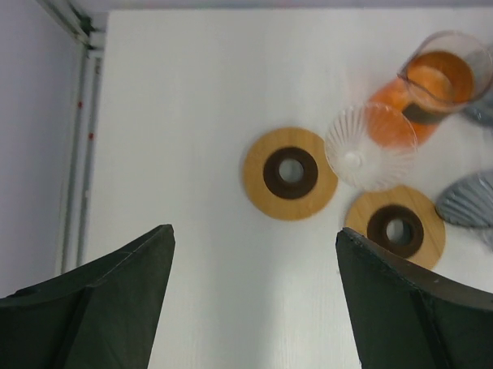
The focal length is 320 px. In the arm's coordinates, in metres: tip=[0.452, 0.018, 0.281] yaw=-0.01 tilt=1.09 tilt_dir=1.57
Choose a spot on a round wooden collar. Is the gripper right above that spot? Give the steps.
Round wooden collar: pixel (285, 200)
Spot straight below the gripper: (261, 254)
Gap right in the picture ≈ 0.030 m
Gap up in the picture ≈ 0.065 m
Picture right, in the arm's axes = (cos(yaw), sin(yaw)) = (cos(-0.01), sin(-0.01)) = (1.000, -0.010)
Picture up, in the arm's axes = (-sin(yaw), cos(yaw)) = (0.010, 1.000)
Move = gap right × picture right + gap up × picture up = 0.030 × (1.000, -0.010) + 0.065 × (0.010, 1.000) = (0.031, 0.065) m
New position = tip + move = (0.452, 0.018) + (0.031, 0.065) = (0.483, 0.083) m
Length of the move = √(0.031² + 0.065²) = 0.072 m
Lined up (within 0.02 m)? 0.072 ≥ 0.02, so no
